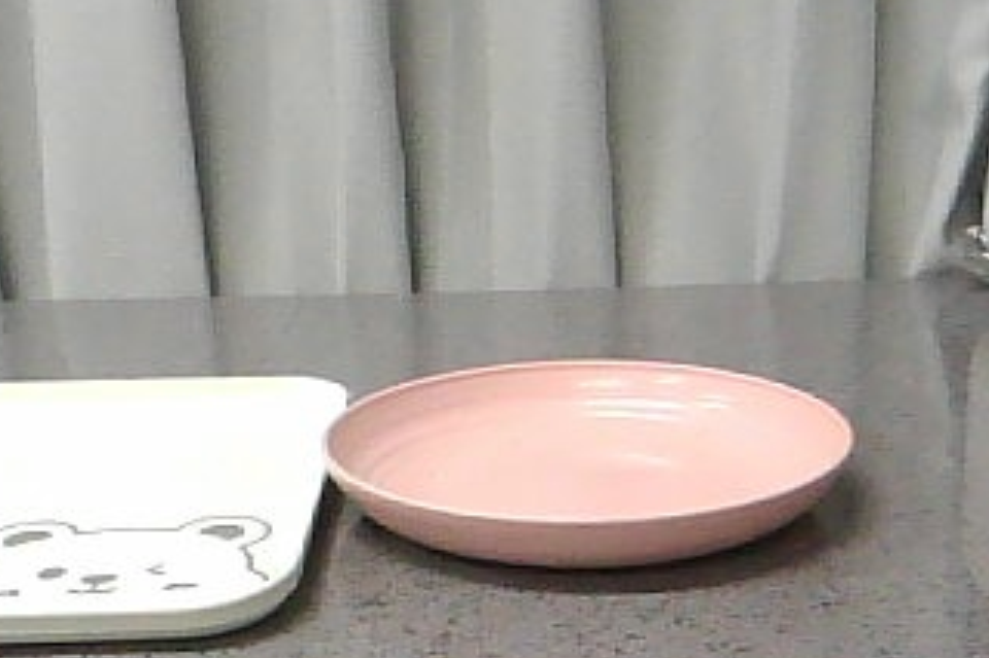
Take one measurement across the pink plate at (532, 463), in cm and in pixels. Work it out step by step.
Real span ≈ 18.6 cm
Edge pixels: (329, 463), (839, 463)
Span in the image = 839 − 329 = 510 px
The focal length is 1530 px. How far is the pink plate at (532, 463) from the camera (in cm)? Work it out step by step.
Depth = focal length × real span / span in the image = 1530 × 18.6 / 510 = 55.8 cm
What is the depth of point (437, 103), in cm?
93.7
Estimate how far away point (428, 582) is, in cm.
51.0
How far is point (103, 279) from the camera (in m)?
0.959
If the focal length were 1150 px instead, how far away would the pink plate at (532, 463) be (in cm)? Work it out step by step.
Depth = focal length × real span / span in the image = 1150 × 18.6 / 510 = 41.9 cm
